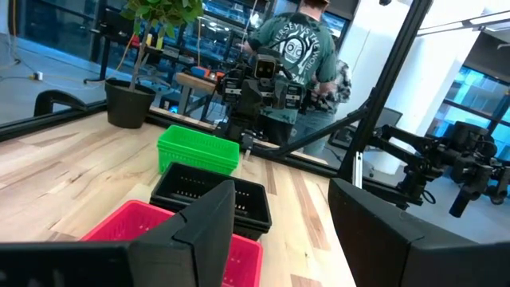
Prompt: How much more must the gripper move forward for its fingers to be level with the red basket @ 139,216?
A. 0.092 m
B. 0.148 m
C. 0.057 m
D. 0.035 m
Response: A

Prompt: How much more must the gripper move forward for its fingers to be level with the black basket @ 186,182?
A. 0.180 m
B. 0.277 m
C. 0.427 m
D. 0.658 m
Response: B

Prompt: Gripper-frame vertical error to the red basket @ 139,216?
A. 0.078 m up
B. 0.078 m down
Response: B

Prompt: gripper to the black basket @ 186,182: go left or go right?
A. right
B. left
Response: B

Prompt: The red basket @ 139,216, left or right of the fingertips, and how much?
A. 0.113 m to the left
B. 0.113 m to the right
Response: A

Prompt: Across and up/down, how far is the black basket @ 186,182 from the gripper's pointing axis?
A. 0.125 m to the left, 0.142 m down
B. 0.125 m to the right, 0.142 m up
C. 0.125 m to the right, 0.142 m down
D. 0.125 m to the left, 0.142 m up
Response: A

